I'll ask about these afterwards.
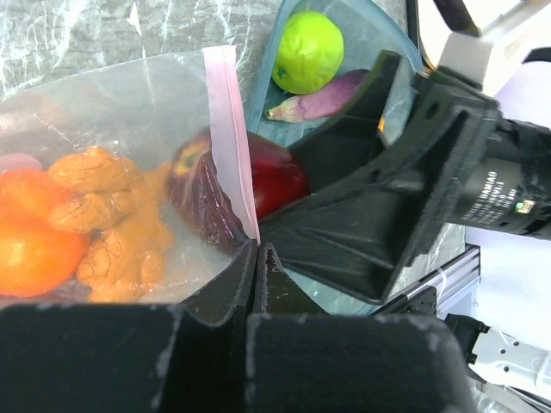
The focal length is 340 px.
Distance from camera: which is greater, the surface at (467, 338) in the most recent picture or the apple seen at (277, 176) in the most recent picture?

the surface at (467, 338) in the most recent picture

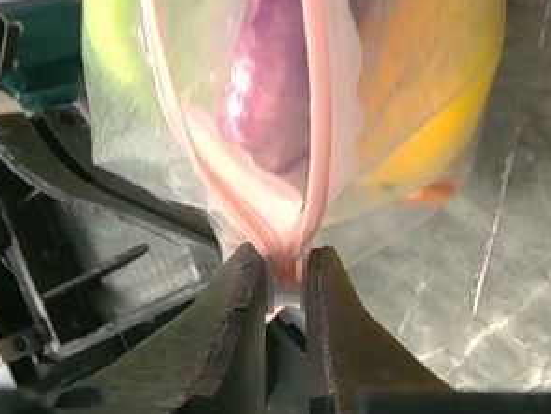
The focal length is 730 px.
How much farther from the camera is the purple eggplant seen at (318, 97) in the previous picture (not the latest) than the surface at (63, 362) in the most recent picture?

8.7 cm

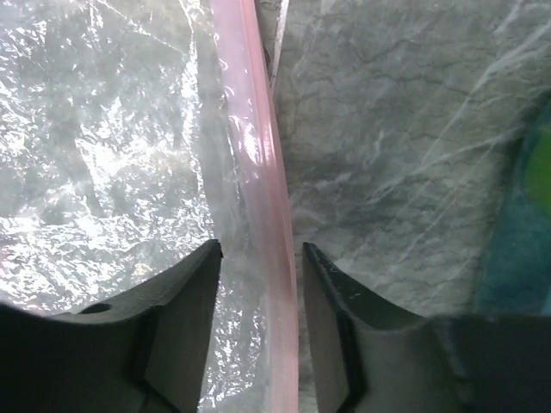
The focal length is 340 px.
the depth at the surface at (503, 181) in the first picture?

16.2 cm

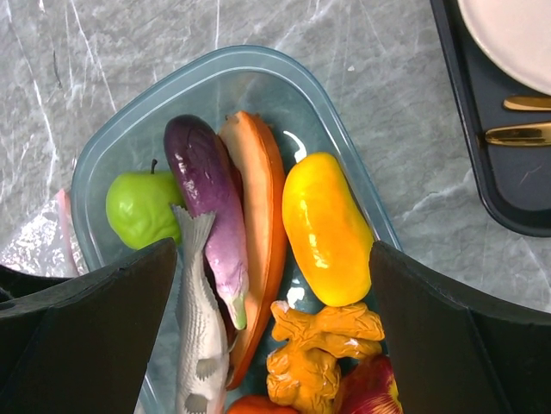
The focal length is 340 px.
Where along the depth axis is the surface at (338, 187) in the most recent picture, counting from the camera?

24.9 cm

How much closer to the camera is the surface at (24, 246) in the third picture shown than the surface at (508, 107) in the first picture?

46.1 cm

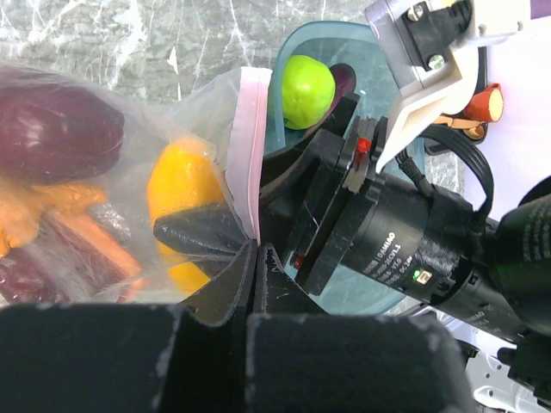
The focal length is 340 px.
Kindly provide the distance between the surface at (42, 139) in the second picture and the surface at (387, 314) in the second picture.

19.2 cm

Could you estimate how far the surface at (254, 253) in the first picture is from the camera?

12.7 cm

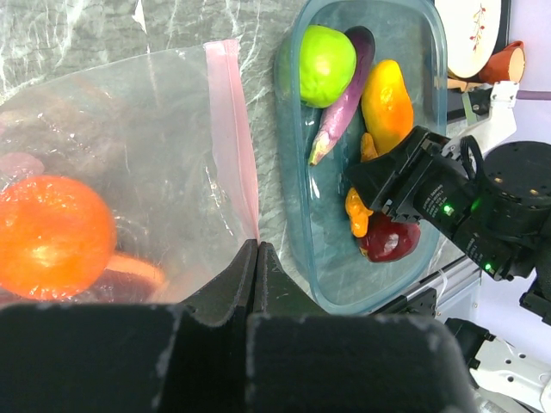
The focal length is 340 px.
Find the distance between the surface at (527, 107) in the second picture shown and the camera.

26.0 cm

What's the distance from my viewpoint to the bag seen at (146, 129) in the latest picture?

31.1 cm

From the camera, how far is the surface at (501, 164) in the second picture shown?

28.0 cm

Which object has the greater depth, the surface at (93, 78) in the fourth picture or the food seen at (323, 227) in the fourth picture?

the surface at (93, 78) in the fourth picture

